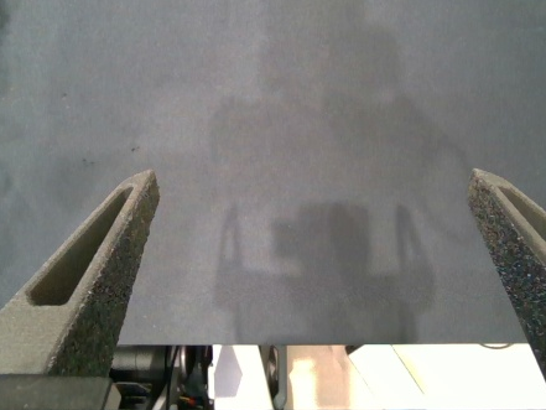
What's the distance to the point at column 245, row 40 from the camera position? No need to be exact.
10 in
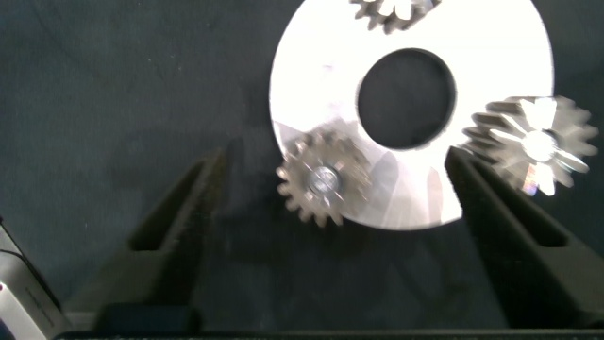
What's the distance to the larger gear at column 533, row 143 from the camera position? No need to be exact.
5 in
